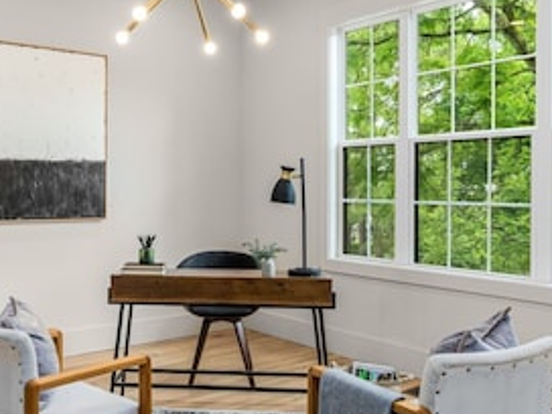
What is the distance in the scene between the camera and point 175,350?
473 cm

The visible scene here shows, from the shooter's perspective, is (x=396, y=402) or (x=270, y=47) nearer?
(x=396, y=402)

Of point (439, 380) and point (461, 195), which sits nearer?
point (439, 380)

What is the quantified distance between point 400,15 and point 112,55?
6.65 ft

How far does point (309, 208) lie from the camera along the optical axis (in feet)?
16.2

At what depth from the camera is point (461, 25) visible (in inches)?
164

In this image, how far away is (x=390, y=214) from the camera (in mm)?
4571

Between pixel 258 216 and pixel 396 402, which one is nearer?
pixel 396 402

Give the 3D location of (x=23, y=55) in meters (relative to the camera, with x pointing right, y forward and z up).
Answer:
(-1.70, 4.16, 1.02)

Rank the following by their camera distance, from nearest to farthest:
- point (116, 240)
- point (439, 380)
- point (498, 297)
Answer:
point (439, 380) < point (498, 297) < point (116, 240)

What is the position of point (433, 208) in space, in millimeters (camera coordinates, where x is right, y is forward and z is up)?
(976, 4339, -3)

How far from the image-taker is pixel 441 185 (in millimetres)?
4295

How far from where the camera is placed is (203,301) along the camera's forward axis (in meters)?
3.54

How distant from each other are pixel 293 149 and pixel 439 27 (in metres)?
1.38

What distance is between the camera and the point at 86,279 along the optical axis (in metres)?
4.57

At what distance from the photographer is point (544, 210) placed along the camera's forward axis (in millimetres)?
3788

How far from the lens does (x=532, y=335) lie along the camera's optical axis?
3.81 metres

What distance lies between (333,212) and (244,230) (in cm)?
94

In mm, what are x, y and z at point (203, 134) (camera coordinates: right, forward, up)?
(-602, 5272, 590)

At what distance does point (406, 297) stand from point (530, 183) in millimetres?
1050

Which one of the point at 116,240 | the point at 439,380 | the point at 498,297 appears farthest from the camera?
the point at 116,240

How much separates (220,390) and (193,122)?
2255mm

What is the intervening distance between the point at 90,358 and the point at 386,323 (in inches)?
80.6
